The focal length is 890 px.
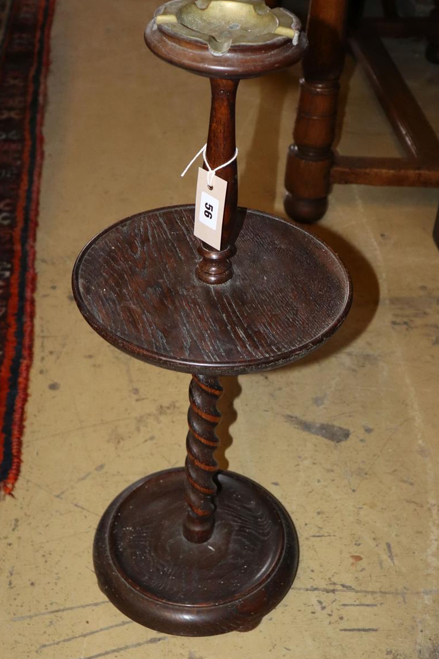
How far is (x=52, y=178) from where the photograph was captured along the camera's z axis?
2575 millimetres

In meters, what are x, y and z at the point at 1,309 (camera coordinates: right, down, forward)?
(-0.51, -0.05, 2.09)

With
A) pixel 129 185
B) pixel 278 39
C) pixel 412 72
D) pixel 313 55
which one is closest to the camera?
pixel 278 39

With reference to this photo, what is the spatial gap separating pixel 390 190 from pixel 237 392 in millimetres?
986

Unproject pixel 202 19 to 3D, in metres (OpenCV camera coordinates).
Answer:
(-0.02, -0.36, 1.04)

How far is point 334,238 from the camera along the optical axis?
7.70 ft

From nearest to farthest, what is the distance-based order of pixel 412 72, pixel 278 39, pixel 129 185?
1. pixel 278 39
2. pixel 129 185
3. pixel 412 72

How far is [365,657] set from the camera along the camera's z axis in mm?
1428

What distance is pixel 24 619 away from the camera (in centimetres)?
147

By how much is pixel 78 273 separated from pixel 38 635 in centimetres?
62

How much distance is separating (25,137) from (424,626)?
6.30 feet

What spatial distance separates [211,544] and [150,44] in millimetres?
855

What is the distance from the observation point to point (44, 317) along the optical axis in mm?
2072

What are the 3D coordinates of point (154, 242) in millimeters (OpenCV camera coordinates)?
(-93, -126, 1285)

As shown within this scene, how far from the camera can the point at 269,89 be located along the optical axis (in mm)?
3069

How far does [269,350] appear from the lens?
111 cm

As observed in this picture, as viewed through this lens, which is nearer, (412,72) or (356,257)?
(356,257)

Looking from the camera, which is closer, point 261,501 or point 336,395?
point 261,501

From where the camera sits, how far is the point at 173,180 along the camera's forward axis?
2.56 meters

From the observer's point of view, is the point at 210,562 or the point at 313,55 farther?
the point at 313,55

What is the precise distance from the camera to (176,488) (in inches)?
63.7

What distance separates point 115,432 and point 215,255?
27.9 inches

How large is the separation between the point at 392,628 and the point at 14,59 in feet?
8.24
